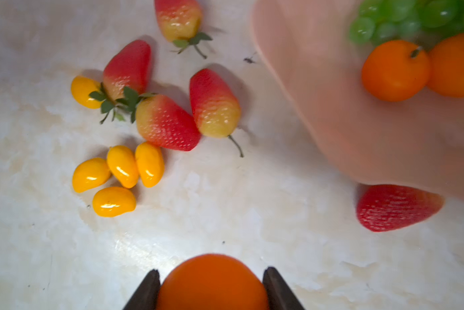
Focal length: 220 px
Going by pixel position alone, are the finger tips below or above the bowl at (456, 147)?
below
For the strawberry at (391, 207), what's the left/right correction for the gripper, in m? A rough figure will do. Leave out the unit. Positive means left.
-0.13
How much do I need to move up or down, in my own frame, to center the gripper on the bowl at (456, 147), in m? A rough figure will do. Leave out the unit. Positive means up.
+0.02
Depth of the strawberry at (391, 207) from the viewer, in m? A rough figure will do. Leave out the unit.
0.17
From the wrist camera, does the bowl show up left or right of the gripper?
right
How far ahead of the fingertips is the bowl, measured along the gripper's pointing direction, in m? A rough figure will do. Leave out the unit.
0.08
